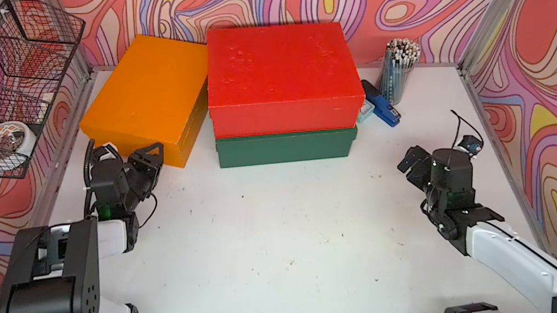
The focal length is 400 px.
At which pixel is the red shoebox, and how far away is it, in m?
(260, 78), 0.887 m
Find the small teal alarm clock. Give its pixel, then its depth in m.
(367, 108), 1.093 m
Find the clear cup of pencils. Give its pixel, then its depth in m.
(402, 54), 1.007 m
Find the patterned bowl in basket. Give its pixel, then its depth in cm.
(4, 147), 71.1 cm
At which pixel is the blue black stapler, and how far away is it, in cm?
(380, 105), 109.3 cm
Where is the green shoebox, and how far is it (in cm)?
(337, 143), 94.3 cm
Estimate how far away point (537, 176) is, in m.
0.96
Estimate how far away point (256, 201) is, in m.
0.96
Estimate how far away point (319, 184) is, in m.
0.98
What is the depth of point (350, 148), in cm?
100.5
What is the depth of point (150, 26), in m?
1.16
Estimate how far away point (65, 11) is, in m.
1.09
